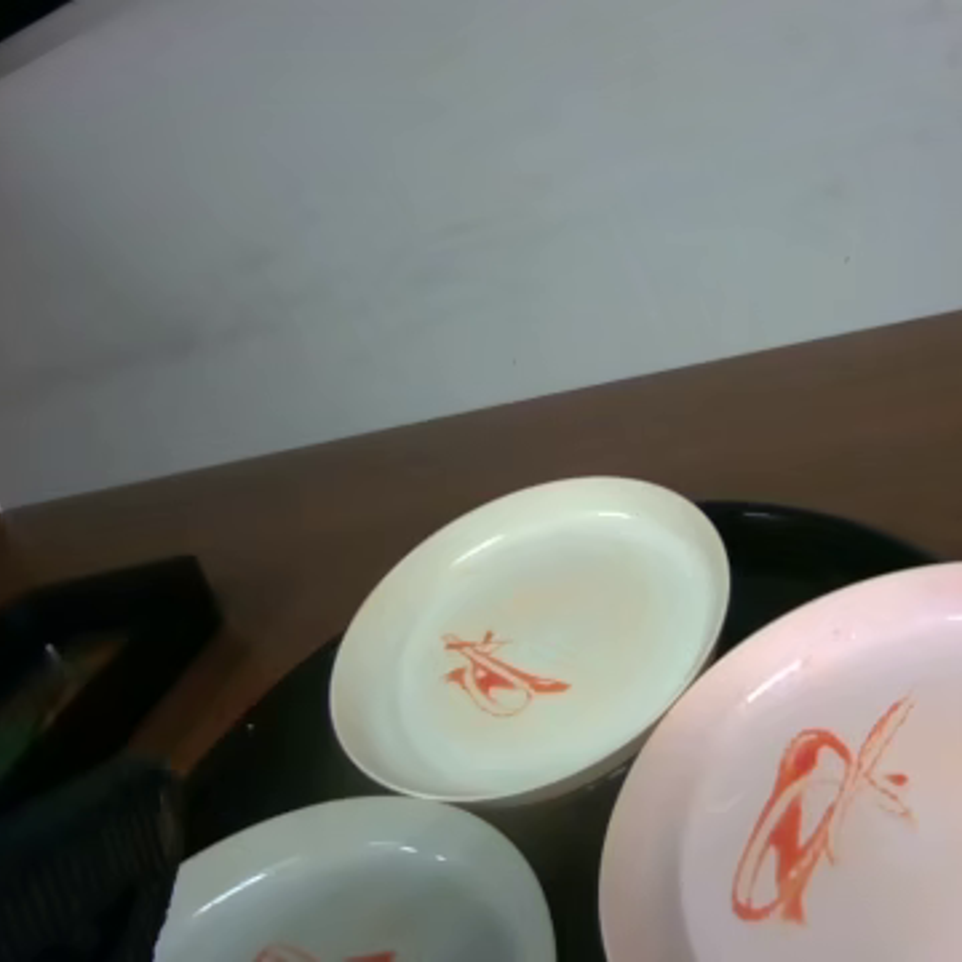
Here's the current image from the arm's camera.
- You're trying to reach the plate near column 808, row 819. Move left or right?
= right
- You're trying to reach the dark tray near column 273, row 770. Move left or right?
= left
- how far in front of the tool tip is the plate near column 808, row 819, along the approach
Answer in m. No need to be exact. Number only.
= 0.13
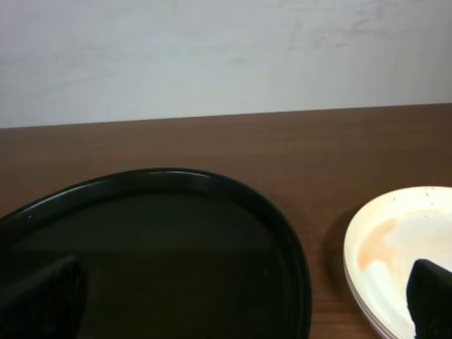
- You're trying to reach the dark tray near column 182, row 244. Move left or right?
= left
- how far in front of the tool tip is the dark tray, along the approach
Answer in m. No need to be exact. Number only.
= 0.20
